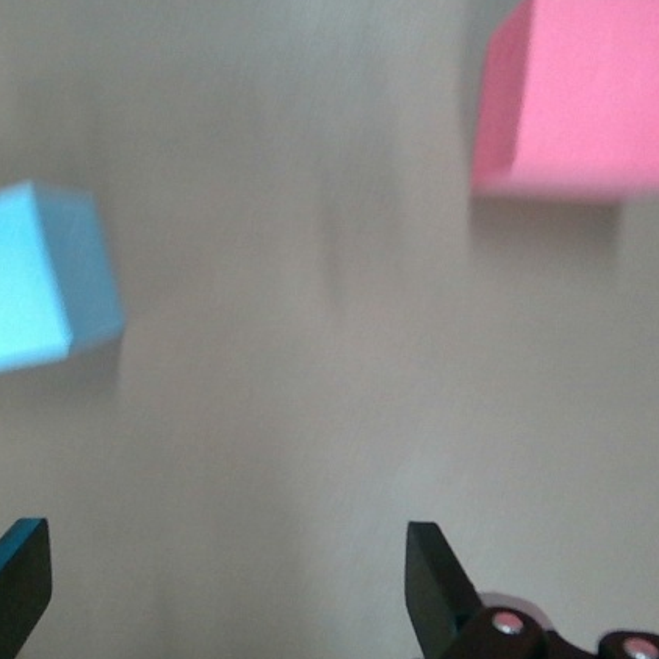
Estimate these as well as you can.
To look directly at the small matte pink cube at (x=602, y=74), should a person facing the camera head-on turn left or right?
Answer:
left
A guess about which side of the small matte pink cube at (x=602, y=74) the block at (x=2, y=280) is on turned out incorrect. Which side was guessed, left or right?
Answer:
right
From the middle of the image, which direction, left or right, should a sideways sweep go so that it meets the block at (x=2, y=280) on its way to the border?
Answer:
left
